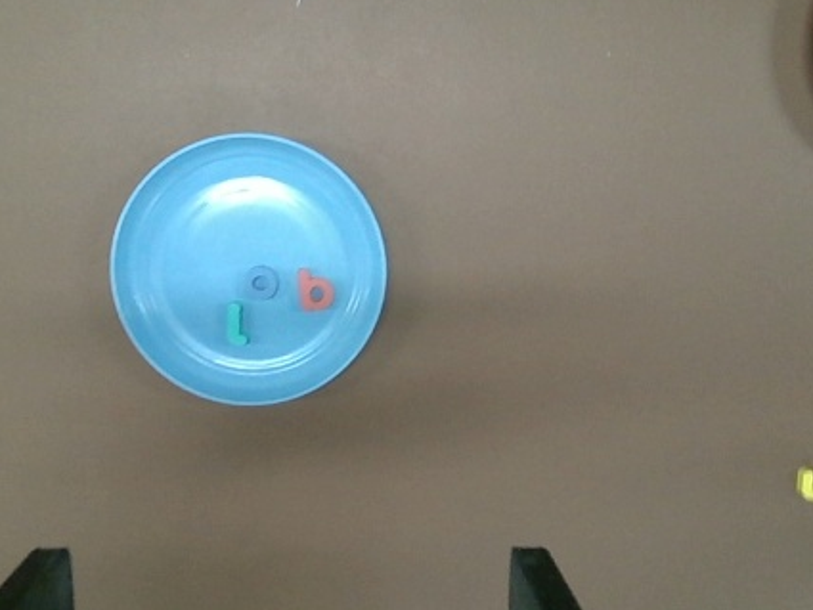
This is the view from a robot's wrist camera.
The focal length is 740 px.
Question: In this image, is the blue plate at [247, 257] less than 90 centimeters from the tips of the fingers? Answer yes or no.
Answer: yes

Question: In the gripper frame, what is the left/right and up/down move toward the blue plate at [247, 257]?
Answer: 6.0 centimeters left and 4.8 centimeters up

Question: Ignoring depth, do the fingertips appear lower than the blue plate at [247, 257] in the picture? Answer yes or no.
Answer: yes

